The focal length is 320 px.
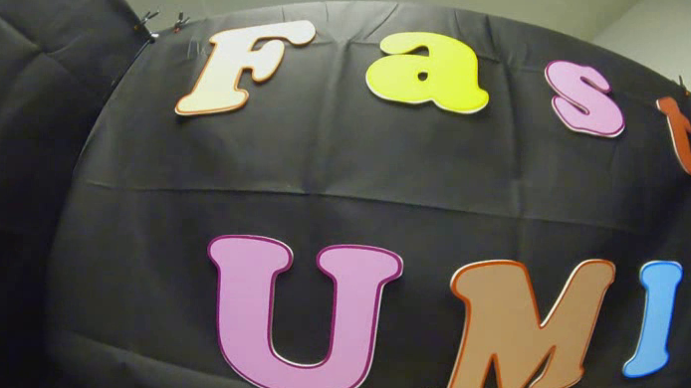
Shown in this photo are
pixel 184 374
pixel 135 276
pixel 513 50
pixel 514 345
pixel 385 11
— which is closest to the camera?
pixel 514 345

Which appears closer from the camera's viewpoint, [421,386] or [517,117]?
[421,386]

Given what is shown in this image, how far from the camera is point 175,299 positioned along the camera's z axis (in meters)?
0.464

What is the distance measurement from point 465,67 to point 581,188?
0.335 m

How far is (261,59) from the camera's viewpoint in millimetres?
608

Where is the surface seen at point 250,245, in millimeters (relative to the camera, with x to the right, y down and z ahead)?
(-152, 89, 478)

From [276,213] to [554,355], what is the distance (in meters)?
0.536

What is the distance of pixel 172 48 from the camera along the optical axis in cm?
69.0

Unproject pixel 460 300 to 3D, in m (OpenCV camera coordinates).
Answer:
(0.166, 0.168, 0.402)

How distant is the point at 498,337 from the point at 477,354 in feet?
0.138

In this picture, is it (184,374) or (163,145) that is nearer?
(184,374)

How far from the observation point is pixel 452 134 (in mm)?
503

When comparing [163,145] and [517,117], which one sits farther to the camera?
[163,145]

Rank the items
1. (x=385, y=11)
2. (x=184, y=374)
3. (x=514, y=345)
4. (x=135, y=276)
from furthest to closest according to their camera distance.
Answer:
1. (x=385, y=11)
2. (x=135, y=276)
3. (x=184, y=374)
4. (x=514, y=345)

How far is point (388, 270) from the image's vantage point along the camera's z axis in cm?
43.1

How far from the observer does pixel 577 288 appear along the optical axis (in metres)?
0.384

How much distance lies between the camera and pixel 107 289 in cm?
46.4

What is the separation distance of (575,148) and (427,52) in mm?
353

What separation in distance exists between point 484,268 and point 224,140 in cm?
49.5

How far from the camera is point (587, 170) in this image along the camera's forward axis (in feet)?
1.461

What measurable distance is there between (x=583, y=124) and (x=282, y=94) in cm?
58.5

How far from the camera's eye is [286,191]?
497 mm

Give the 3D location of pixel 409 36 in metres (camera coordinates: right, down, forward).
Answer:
(0.135, -0.392, 0.589)
